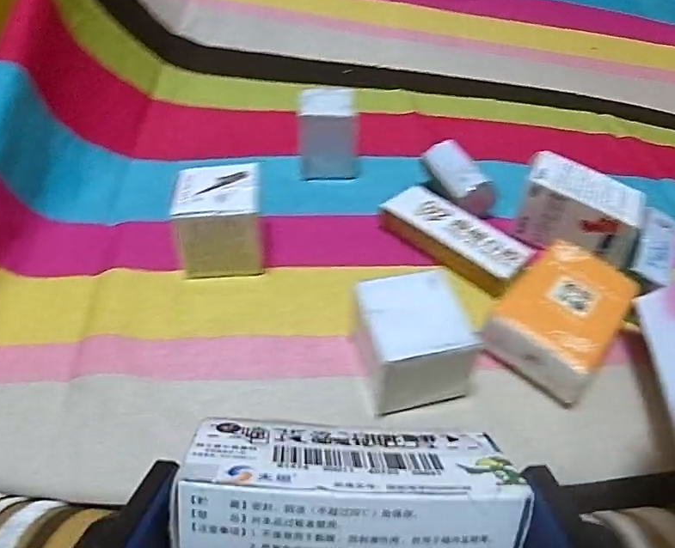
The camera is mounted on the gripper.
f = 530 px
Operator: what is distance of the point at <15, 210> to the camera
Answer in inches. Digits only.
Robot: 10.1
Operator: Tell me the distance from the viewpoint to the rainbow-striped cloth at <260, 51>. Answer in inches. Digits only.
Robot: 17.1
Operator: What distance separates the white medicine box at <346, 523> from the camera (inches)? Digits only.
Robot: 3.7
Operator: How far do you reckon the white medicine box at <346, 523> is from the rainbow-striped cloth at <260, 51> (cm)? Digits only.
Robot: 42.6
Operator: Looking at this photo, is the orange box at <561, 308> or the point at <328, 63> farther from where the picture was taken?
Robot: point at <328, 63>
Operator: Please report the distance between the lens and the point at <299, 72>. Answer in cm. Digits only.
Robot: 42.8
